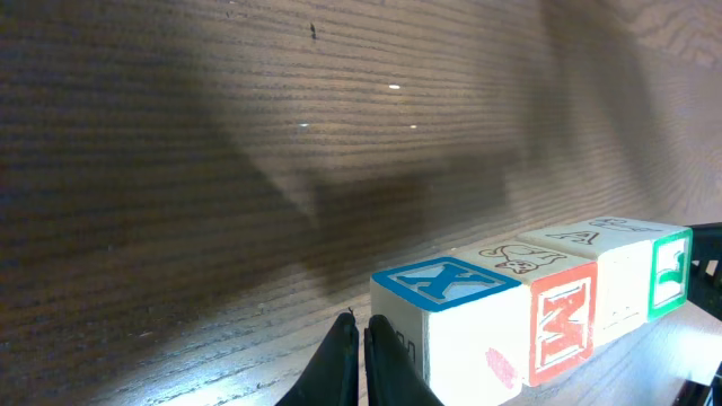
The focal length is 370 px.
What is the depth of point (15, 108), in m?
0.078
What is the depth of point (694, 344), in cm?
46.5
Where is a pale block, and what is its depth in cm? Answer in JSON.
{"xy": [555, 274], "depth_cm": 9.6}
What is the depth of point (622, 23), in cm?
29.9
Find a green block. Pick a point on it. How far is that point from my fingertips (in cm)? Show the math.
Where the fingertips would meet: pixel (360, 333), depth ≈ 9.5 cm
Green block: pixel (672, 246), depth ≈ 12.6 cm
Ahead = object depth - fingertip depth = 12.6 - 9.5 = 3.1 cm
Right of the fingertips ≈ 10.8 cm
Down from the fingertips ≈ -1.9 cm
Distance = √(ahead² + right² + down²) = √(3.1² + 10.8² + (-1.9)²) = 11.4 cm
